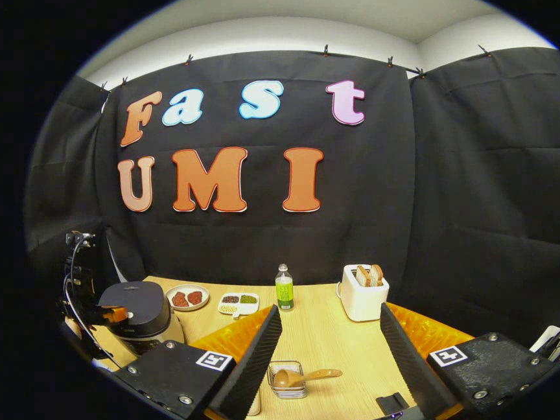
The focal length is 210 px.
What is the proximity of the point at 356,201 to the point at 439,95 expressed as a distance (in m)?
0.758

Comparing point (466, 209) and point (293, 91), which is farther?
point (293, 91)

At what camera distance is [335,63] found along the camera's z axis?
2.417 feet

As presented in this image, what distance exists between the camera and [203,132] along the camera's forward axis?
79.2 cm

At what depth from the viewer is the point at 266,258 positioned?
87.1 centimetres

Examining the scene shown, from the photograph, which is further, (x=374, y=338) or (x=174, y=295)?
(x=174, y=295)

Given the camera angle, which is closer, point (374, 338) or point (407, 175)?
point (374, 338)

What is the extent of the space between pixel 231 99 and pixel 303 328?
1.013m

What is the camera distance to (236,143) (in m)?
0.799

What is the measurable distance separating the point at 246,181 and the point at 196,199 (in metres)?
0.240

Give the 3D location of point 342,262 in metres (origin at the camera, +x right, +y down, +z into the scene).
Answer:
(0.273, 0.270, 0.867)

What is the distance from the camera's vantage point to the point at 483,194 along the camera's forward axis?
462mm

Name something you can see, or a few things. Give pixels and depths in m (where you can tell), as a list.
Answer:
- wire chopstick holder [288,393]
- counter [325,334]: 0.492 m

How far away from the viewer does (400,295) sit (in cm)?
82.5

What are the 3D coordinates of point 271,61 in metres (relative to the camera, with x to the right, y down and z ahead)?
(-0.094, -0.780, 0.737)

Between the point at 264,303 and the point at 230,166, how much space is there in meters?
0.613

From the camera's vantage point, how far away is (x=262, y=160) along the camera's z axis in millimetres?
809

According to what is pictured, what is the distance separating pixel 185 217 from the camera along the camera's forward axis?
852mm
